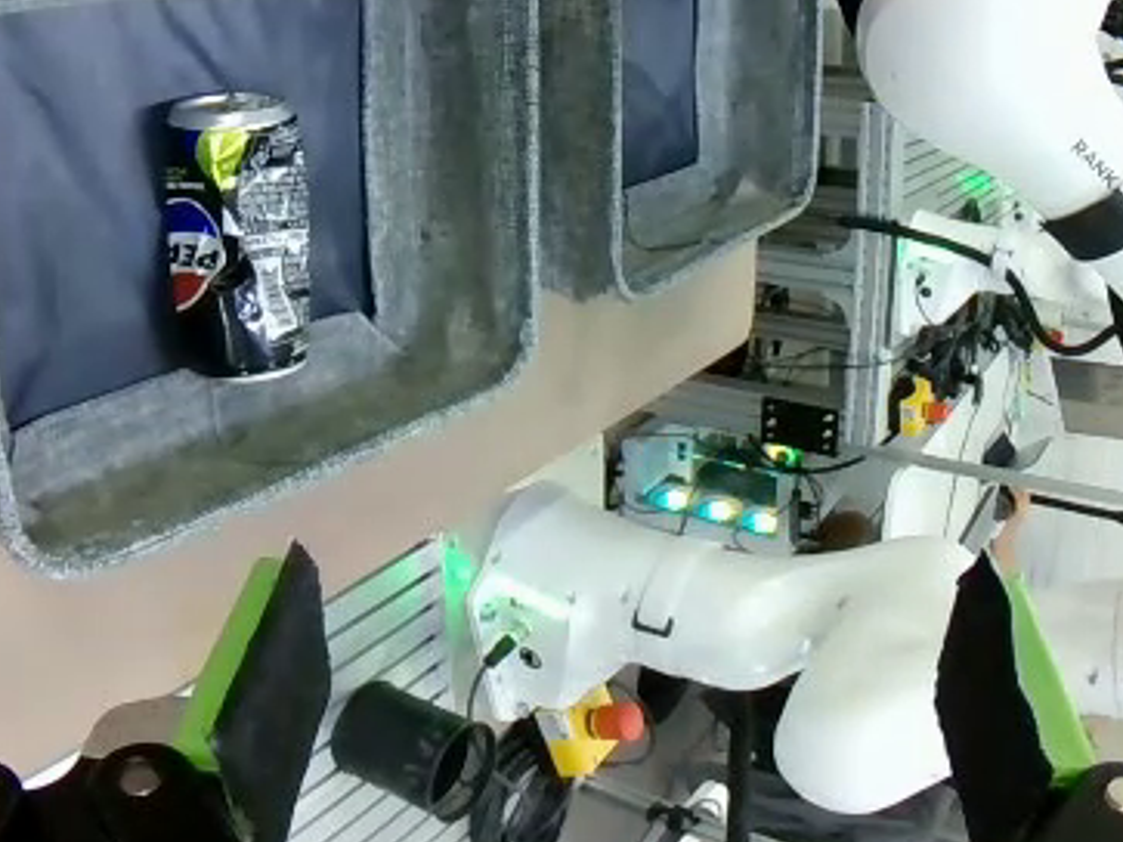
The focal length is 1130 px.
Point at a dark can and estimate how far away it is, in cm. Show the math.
Position in the image: (236, 177)
Opposite edges: (236, 94), (236, 379)
Span in the image = 379 − 94 = 285 px
Real span ≈ 11.5 cm
Depth = focal length × real span ÷ span in the image = 1130 × 11.5 ÷ 285 = 45.6 cm
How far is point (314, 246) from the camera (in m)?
0.518
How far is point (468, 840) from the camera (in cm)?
99.3
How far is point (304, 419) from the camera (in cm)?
50.7
